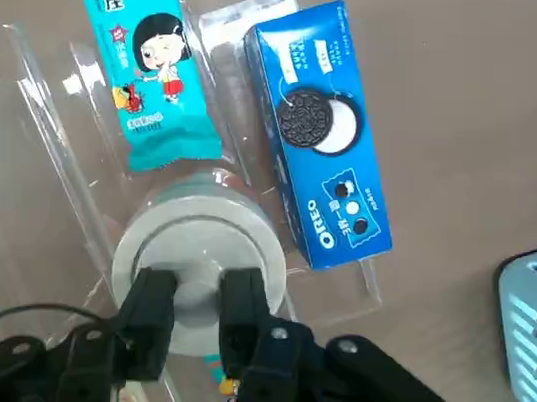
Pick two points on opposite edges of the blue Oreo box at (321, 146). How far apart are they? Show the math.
Physical size ≈ 17.2 cm
Edges: (292, 14), (347, 262)
Size in pixels = sqrt((347 - 292)^2 + (262 - 14)^2) = 254 px
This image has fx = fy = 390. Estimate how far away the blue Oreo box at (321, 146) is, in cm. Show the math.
Depth = focal length * physical size / size in pixels = 390 * 17.2 / 254 = 26.4 cm
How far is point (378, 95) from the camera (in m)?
0.341
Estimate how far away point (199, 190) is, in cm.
17.6
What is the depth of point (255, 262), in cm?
16.2
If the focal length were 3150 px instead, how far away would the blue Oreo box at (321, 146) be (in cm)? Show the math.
Depth = focal length * physical size / size in pixels = 3150 * 17.2 / 254 = 213.3 cm
